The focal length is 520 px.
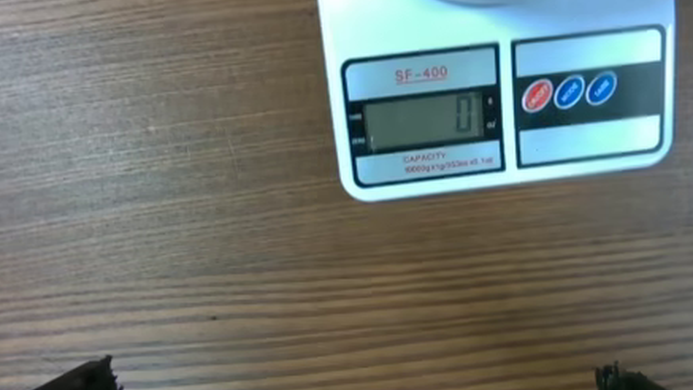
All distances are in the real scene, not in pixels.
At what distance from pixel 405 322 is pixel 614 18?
167mm

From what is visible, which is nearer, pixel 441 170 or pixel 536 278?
pixel 441 170

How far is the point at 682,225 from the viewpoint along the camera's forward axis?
246mm

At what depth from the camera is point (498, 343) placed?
252mm

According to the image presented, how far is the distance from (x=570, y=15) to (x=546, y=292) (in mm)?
129

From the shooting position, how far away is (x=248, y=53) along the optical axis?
24.1 centimetres

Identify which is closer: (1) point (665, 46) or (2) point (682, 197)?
(1) point (665, 46)

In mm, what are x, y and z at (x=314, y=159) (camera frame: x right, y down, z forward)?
(-15, -17, 245)

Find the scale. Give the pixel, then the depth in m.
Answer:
[497,100], 0.222 m

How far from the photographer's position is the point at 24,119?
0.244 m

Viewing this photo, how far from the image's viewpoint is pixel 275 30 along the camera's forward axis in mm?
240

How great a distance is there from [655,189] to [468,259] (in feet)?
0.322

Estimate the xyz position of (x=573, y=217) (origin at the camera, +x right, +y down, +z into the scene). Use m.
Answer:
(0.111, 0.011, 0.246)

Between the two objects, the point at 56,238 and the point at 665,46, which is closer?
the point at 665,46

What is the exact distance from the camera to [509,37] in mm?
217

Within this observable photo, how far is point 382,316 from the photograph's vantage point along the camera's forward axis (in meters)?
0.251

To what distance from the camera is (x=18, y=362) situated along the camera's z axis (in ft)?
0.832

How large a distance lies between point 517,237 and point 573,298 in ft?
0.141
